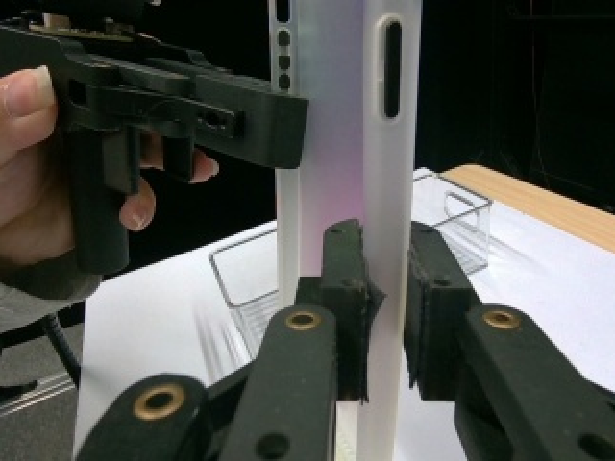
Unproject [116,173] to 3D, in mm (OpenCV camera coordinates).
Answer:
(-73, -22, 168)

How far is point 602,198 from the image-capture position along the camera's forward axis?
1399 millimetres

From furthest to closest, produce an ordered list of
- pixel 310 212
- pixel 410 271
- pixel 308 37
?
pixel 310 212 > pixel 308 37 > pixel 410 271

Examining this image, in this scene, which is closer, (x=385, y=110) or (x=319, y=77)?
(x=385, y=110)

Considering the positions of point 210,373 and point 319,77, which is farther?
point 210,373

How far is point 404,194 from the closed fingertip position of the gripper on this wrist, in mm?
36

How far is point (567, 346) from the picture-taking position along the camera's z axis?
0.305m

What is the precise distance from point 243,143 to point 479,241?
36.7cm

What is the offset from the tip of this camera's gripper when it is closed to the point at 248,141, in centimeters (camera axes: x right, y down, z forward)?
(-3.7, -3.4, 2.1)

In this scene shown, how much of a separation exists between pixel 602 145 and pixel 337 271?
161.6 centimetres

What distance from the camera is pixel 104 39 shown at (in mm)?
168

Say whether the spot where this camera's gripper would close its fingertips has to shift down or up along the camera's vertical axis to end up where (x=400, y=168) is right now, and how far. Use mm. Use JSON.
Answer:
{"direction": "up", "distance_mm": 18}

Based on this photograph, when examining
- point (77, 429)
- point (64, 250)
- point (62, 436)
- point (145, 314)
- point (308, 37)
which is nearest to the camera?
point (308, 37)

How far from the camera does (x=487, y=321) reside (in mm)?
69

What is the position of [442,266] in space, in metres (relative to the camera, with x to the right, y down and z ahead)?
(0.027, 0.007, 0.082)

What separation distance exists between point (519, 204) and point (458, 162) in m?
0.985

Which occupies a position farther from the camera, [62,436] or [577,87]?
[577,87]

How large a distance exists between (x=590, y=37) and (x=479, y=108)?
378mm

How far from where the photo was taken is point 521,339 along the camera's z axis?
63 mm

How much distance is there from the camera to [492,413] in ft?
0.215

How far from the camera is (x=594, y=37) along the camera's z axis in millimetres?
1201

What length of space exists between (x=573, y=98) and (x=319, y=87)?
5.015 feet

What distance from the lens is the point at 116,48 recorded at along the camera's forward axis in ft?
0.548

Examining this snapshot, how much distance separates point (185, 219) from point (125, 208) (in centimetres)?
84.6

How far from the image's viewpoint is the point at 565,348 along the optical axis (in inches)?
11.97

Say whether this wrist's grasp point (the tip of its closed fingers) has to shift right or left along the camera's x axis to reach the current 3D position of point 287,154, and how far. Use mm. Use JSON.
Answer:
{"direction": "left", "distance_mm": 24}

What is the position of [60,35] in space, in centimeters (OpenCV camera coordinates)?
(-8.8, -7.0, 15.7)
